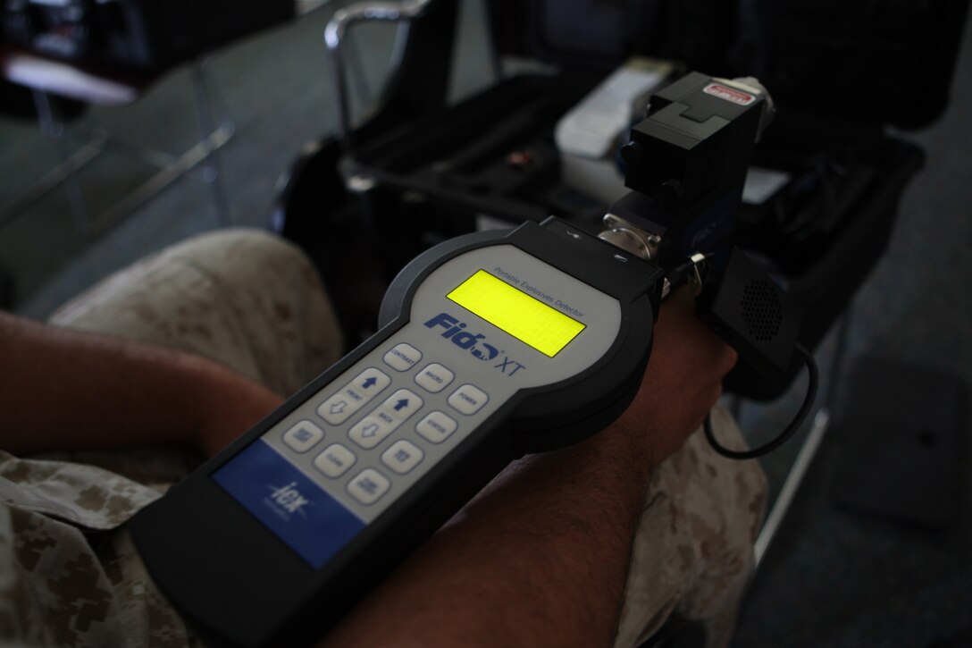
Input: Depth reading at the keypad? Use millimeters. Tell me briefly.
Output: Roughly 501mm from the viewpoint.
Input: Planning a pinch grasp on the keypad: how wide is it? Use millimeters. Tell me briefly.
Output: roughly 56mm
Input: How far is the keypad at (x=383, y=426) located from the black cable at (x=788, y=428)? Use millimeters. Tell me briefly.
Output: 244mm
